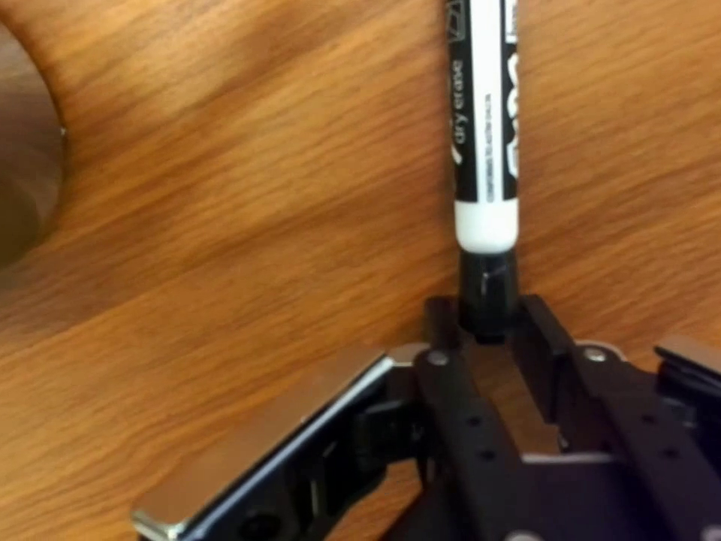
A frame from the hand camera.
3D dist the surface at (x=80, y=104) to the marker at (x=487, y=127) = 12.1 cm.
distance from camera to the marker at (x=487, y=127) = 14.2 cm.
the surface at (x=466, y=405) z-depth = 10.4 cm.
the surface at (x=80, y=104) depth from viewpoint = 17.1 cm.
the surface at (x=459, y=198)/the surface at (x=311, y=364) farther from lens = The surface at (x=311, y=364).
